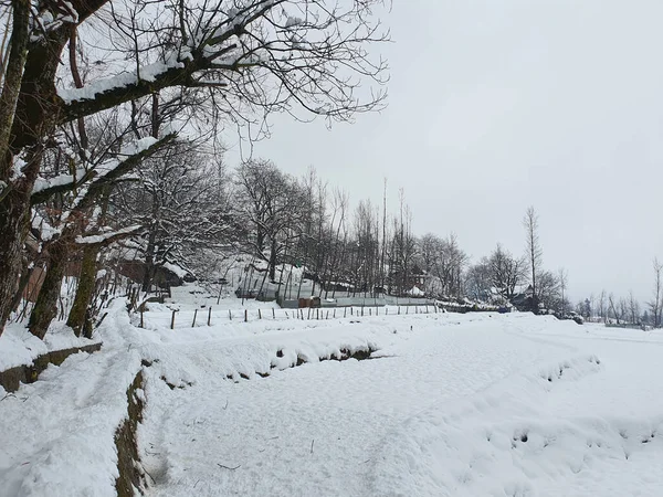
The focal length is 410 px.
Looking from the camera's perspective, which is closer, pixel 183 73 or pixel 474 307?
pixel 183 73

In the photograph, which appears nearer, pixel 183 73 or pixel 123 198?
pixel 183 73

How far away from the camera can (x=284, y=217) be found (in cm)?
4028

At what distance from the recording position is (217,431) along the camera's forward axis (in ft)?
23.4

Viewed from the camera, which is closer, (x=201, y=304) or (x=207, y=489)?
(x=207, y=489)

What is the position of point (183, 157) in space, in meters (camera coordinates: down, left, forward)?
(-4.43, 7.17, 19.77)

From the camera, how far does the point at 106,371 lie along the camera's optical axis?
6598 mm

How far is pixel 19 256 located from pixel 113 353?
5.81 meters

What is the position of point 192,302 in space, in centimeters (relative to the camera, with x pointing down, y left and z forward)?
(368, 951, 2791)

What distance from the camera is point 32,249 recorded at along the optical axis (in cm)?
605

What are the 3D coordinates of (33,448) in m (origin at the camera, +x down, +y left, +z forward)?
(1.65, 2.46, 3.36)

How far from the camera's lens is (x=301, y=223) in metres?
40.8

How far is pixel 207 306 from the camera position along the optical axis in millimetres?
25922

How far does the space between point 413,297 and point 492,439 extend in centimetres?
3779

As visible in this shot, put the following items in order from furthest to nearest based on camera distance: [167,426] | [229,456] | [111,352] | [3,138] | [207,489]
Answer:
[111,352]
[167,426]
[229,456]
[207,489]
[3,138]

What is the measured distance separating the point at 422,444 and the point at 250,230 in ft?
117

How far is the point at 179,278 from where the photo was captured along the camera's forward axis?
32.0 m

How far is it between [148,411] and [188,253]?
25349 mm

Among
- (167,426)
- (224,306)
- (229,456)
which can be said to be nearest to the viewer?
(229,456)

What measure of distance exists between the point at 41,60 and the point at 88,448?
3.38 m

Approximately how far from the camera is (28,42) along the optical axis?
314 centimetres

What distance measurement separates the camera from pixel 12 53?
3068mm

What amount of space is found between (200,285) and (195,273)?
5.55 feet
